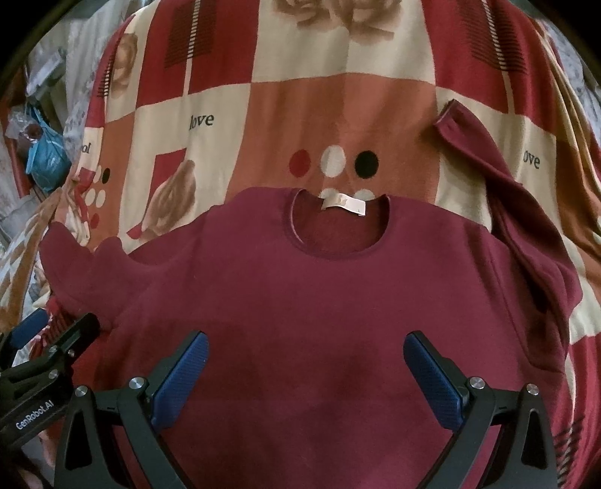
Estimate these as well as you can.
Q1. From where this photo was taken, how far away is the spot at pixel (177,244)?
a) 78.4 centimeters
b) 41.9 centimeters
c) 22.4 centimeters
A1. c

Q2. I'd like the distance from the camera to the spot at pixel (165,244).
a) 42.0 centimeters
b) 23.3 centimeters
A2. b

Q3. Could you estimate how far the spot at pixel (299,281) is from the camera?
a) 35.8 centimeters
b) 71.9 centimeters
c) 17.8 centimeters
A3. c

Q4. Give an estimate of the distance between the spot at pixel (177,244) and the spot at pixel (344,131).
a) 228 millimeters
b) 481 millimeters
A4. a

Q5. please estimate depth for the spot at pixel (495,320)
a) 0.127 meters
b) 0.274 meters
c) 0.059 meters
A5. a

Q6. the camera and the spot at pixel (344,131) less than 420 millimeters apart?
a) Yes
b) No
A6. a

